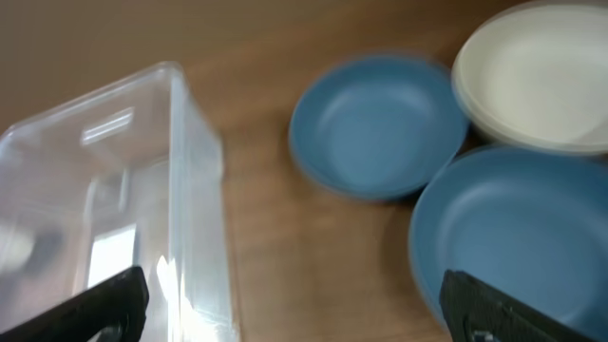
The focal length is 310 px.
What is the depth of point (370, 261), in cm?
33.1
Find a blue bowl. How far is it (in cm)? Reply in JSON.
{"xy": [378, 126], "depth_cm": 39.1}
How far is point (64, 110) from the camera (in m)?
0.412
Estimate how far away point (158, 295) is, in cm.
37.5
